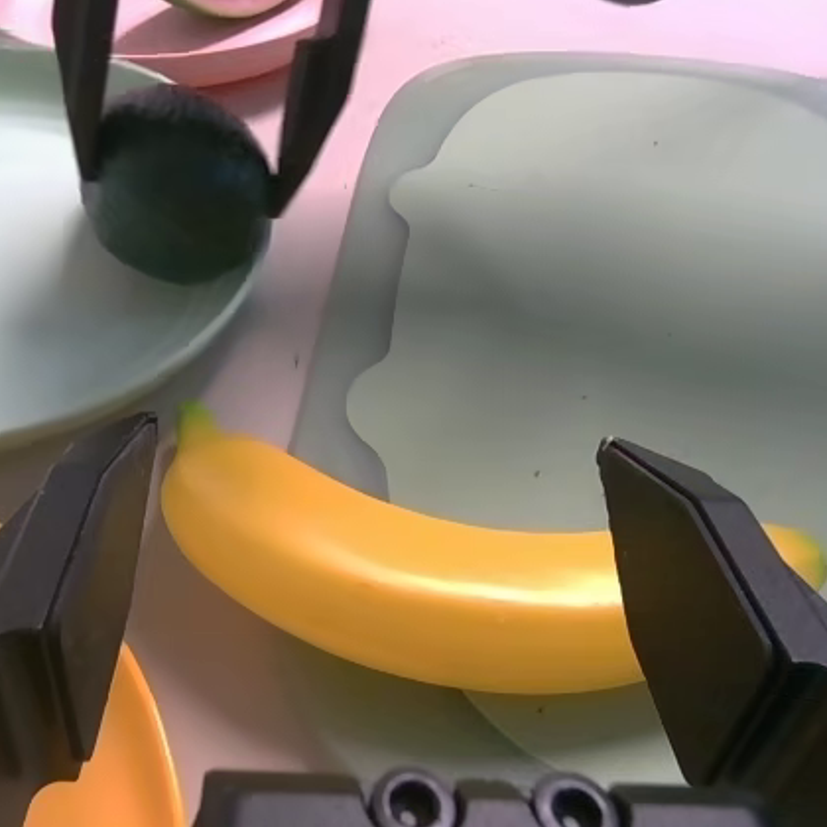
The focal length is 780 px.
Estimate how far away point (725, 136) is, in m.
0.30
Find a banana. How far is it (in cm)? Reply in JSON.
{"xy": [473, 587], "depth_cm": 15.3}
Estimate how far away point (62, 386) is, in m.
0.23
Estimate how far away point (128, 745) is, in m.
0.16
